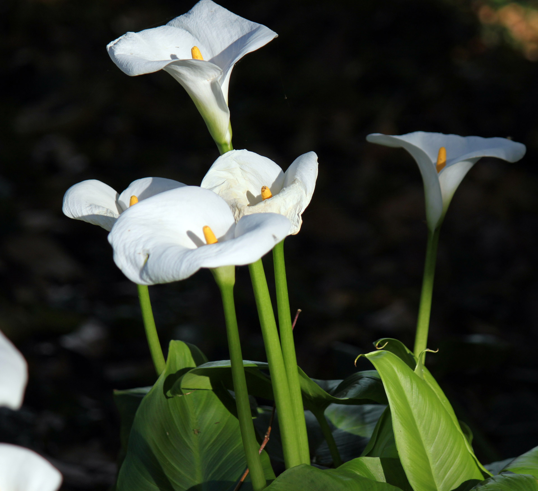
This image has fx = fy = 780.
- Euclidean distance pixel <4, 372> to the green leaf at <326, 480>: 22.6 cm
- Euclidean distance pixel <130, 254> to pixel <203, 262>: 5.8 cm
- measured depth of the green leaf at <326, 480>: 52.9 cm
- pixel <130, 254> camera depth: 49.3 cm
